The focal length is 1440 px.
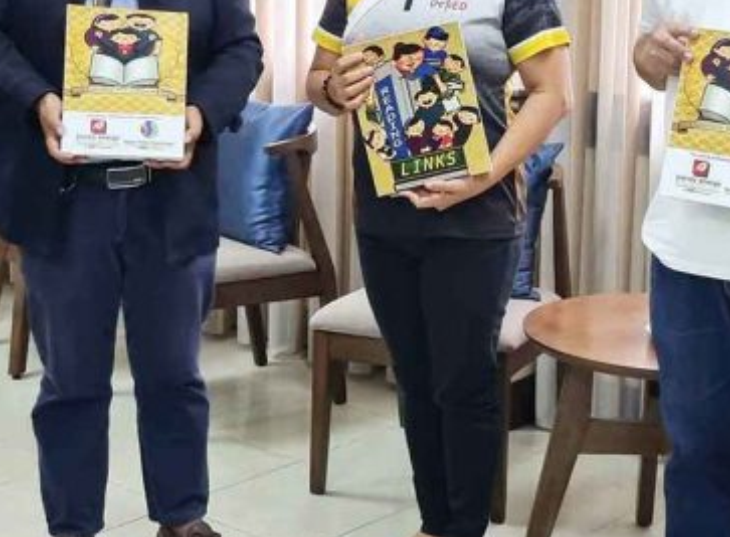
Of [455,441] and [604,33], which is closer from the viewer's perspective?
[455,441]

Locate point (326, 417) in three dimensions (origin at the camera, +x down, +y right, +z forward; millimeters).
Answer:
(333, -87, 3238)

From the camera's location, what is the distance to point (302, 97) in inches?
165

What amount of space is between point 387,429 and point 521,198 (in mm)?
1297

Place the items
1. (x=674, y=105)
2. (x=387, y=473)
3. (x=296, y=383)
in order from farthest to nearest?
1. (x=296, y=383)
2. (x=387, y=473)
3. (x=674, y=105)

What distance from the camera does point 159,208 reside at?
8.39ft

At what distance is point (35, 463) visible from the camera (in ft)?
11.2

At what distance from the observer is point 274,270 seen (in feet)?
12.6

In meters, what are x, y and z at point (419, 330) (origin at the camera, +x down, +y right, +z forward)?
(0.11, 0.10, 2.58)

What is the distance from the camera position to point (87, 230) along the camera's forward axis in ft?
8.29

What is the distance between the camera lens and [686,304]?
2281 millimetres

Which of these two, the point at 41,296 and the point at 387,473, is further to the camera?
the point at 387,473

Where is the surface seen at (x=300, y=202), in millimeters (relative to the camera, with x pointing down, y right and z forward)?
(-181, -176, 3911)

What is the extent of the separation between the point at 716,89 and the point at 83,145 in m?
1.02

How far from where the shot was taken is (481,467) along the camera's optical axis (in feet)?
8.57

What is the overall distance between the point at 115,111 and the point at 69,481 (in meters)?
0.75

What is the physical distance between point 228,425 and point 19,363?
0.74 meters

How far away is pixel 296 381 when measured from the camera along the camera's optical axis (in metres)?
4.14

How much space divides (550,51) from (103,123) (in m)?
0.76

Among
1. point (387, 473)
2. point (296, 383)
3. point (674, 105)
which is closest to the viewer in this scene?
point (674, 105)

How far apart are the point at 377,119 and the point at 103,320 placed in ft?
2.07

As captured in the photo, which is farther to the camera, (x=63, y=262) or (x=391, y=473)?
(x=391, y=473)

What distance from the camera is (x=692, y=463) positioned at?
2.38 metres
